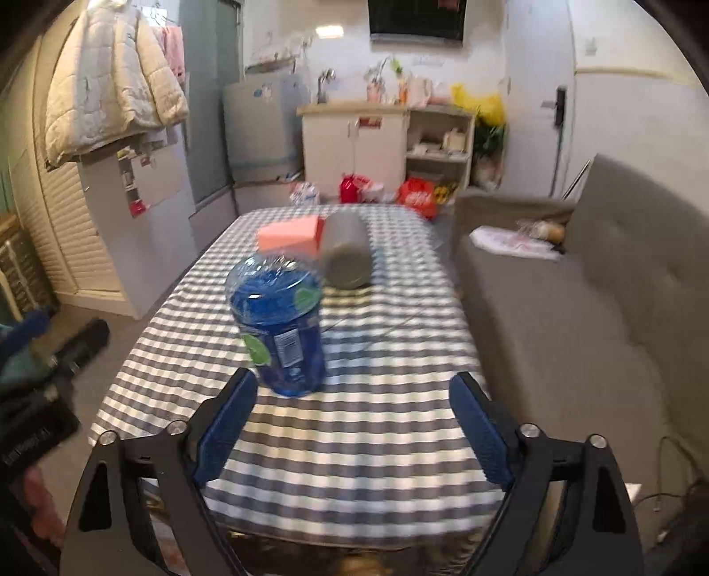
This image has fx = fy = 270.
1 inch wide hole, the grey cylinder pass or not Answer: No.
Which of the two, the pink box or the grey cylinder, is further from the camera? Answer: pink box
